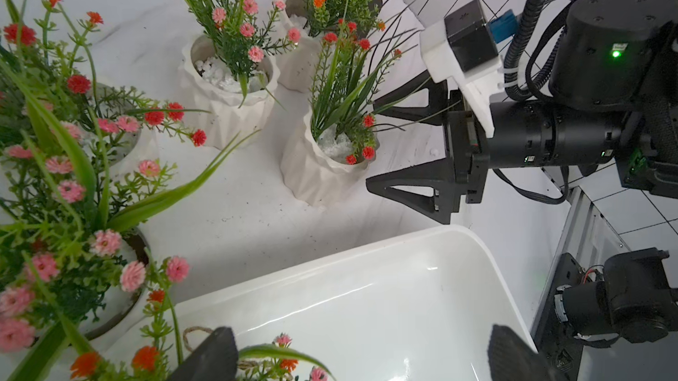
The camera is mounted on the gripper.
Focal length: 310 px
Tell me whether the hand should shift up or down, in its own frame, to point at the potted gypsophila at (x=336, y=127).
Move down.

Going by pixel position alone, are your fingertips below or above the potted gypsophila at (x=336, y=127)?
The fingertips appear below the potted gypsophila at (x=336, y=127) in the 2D image.

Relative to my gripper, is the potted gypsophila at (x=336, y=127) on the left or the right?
Left for the potted gypsophila at (x=336, y=127).

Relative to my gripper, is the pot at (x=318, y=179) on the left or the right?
Left for the pot at (x=318, y=179).

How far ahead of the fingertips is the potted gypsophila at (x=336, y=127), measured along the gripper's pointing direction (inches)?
9.4 inches more.

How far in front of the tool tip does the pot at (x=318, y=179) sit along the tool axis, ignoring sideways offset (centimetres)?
20.5 centimetres along the approach axis.

